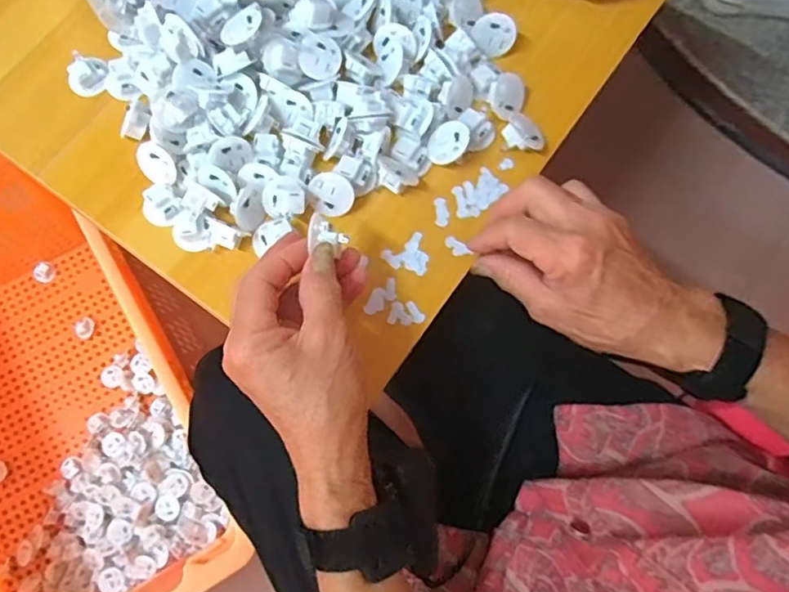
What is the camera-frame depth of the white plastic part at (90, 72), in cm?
44.8
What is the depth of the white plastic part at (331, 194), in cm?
42.1
